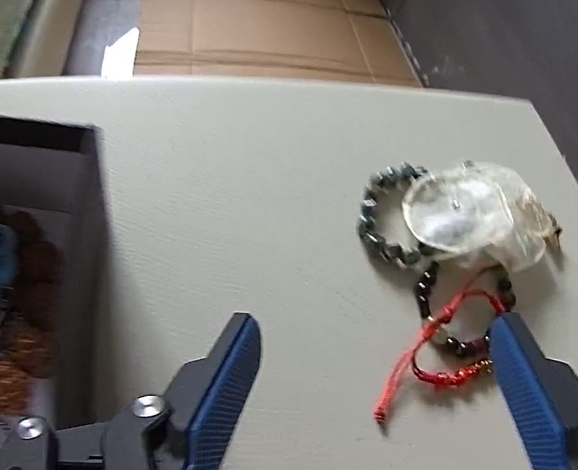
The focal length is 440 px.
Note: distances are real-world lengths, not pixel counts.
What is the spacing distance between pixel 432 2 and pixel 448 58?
0.549ft

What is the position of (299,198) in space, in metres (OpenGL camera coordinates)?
(0.005, 0.017, -0.211)

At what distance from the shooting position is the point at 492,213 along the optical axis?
20.4cm

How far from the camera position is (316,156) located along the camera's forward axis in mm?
226

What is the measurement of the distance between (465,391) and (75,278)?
0.17 m

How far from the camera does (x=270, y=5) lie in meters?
1.00

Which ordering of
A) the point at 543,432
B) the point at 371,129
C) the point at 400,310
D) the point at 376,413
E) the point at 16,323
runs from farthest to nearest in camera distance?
1. the point at 371,129
2. the point at 400,310
3. the point at 376,413
4. the point at 16,323
5. the point at 543,432

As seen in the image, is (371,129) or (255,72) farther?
(255,72)

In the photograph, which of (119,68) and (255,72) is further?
(255,72)

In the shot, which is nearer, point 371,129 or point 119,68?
point 371,129

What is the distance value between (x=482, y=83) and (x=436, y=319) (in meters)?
0.77

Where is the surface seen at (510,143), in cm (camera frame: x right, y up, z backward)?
(15.4, 6.4, -27.3)

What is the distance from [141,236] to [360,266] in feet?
0.33

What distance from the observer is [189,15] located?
913 millimetres

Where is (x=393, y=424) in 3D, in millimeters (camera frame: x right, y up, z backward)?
(41, -81, -169)

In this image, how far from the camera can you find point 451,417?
0.17 meters

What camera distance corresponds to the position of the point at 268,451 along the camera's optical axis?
0.15m

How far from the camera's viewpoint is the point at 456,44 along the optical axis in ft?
2.81

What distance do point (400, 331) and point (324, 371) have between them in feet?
0.14

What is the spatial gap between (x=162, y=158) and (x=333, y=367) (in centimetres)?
12.3

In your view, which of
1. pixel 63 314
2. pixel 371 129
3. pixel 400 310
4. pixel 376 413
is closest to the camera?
pixel 63 314

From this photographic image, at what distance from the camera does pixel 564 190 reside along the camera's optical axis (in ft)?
0.86

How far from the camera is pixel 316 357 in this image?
0.578 ft
